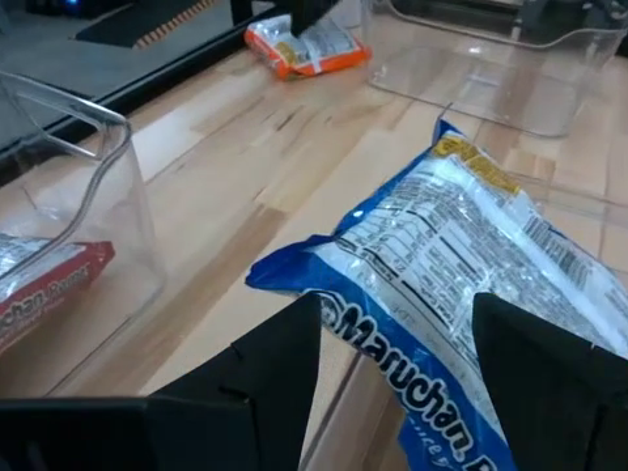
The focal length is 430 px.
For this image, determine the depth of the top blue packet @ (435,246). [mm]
132 mm
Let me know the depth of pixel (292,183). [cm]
36.5 cm
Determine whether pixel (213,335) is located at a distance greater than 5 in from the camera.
yes
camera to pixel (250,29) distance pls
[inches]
21.5 in
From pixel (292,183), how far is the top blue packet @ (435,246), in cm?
24.4 cm
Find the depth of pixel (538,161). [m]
0.378 m
